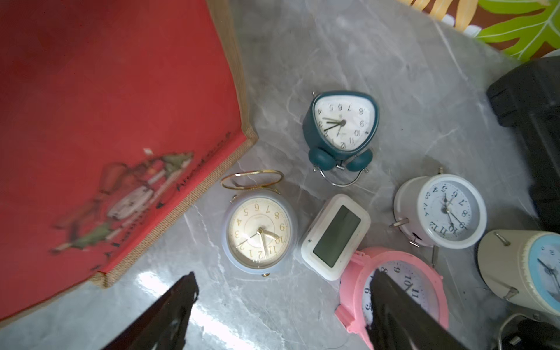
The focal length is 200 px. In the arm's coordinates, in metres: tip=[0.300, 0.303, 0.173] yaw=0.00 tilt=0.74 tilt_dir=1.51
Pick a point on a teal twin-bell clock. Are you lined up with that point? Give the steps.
Teal twin-bell clock: pixel (341, 126)
Where the gripper would land, going straight down: (273, 258)
Gap right in the picture ≈ 0.083 m
Gap up in the picture ≈ 0.147 m
Picture right, in the arm's axes = (cos(yaw), sin(yaw)) = (cos(0.00), sin(0.00)) = (1.000, 0.000)
Picture up, in the arm's axes = (-sin(yaw), cos(yaw)) = (0.000, 1.000)
Move = gap right × picture right + gap up × picture up = 0.083 × (1.000, 0.000) + 0.147 × (0.000, 1.000) = (0.083, 0.147) m
Goal = tip + move = (0.300, 0.303) + (0.083, 0.147) = (0.383, 0.450) m
Length of the move = √(0.083² + 0.147²) = 0.169 m
Lined up (within 0.02 m)? 0.169 ≥ 0.02, so no
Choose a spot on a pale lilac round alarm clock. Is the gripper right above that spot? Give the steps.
Pale lilac round alarm clock: pixel (259, 233)
Where the gripper would land, going straight down: (273, 258)
Gap right in the picture ≈ -0.016 m
Gap up in the picture ≈ 0.024 m
Picture right, in the arm's axes = (cos(yaw), sin(yaw)) = (cos(0.00), sin(0.00)) = (1.000, 0.000)
Picture up, in the arm's axes = (-sin(yaw), cos(yaw)) = (0.000, 1.000)
Move = gap right × picture right + gap up × picture up = -0.016 × (1.000, 0.000) + 0.024 × (0.000, 1.000) = (-0.016, 0.024) m
Goal = tip + move = (0.300, 0.303) + (-0.016, 0.024) = (0.284, 0.327) m
Length of the move = √((-0.016)² + 0.024²) = 0.029 m
Lined up (within 0.02 m)? 0.029 ≥ 0.02, so no
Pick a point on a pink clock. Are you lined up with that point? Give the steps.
Pink clock: pixel (351, 281)
Where the gripper would land, going straight down: (273, 258)
Gap right in the picture ≈ 0.089 m
Gap up in the picture ≈ -0.024 m
Picture right, in the arm's axes = (cos(yaw), sin(yaw)) = (cos(0.00), sin(0.00)) = (1.000, 0.000)
Picture up, in the arm's axes = (-sin(yaw), cos(yaw)) = (0.000, 1.000)
Move = gap right × picture right + gap up × picture up = 0.089 × (1.000, 0.000) + (-0.024) × (0.000, 1.000) = (0.089, -0.024) m
Goal = tip + move = (0.300, 0.303) + (0.089, -0.024) = (0.389, 0.279) m
Length of the move = √(0.089² + (-0.024)²) = 0.092 m
Lined up (within 0.02 m)? 0.092 ≥ 0.02, so no
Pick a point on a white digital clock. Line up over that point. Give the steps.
White digital clock: pixel (334, 236)
Where the gripper would land, going straight down: (273, 258)
Gap right in the picture ≈ 0.072 m
Gap up in the picture ≈ 0.021 m
Picture right, in the arm's axes = (cos(yaw), sin(yaw)) = (cos(0.00), sin(0.00)) = (1.000, 0.000)
Picture up, in the arm's axes = (-sin(yaw), cos(yaw)) = (0.000, 1.000)
Move = gap right × picture right + gap up × picture up = 0.072 × (1.000, 0.000) + 0.021 × (0.000, 1.000) = (0.072, 0.021) m
Goal = tip + move = (0.300, 0.303) + (0.072, 0.021) = (0.372, 0.324) m
Length of the move = √(0.072² + 0.021²) = 0.075 m
Lined up before moving (within 0.02 m)? 0.075 ≥ 0.02, so no
